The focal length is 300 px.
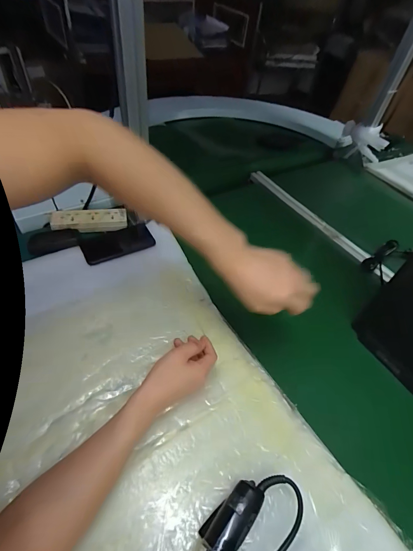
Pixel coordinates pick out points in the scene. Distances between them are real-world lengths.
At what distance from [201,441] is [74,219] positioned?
0.552 meters

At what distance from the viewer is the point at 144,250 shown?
679 millimetres

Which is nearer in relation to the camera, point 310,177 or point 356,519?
point 356,519

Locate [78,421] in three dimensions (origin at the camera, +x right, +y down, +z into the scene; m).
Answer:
(-0.192, 0.218, 0.442)

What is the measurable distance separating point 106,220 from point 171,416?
473 millimetres

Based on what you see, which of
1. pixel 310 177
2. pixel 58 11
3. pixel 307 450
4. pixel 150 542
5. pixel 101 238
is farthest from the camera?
pixel 58 11

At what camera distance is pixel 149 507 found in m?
0.381

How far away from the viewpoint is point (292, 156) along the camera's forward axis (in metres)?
1.176

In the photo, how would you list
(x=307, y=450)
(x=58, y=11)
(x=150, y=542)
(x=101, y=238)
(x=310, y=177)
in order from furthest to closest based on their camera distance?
1. (x=58, y=11)
2. (x=310, y=177)
3. (x=101, y=238)
4. (x=307, y=450)
5. (x=150, y=542)

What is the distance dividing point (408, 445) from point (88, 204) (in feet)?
2.949

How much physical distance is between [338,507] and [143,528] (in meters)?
0.258

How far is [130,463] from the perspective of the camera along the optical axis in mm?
410

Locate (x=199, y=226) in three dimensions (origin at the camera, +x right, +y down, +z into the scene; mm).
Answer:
(-9, -61, 368)

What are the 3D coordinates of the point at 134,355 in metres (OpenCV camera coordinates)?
(-0.126, 0.139, 0.516)

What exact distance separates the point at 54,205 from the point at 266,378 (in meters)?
0.614

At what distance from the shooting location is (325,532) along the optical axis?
15.04 inches

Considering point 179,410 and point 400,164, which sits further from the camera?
point 400,164

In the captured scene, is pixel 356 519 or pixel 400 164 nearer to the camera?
pixel 356 519

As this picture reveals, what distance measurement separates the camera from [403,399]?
0.649 metres

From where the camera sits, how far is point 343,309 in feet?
2.431

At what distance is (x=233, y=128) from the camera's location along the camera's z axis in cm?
131.0

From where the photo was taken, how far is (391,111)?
220.5 cm

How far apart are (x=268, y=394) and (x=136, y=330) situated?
257 mm
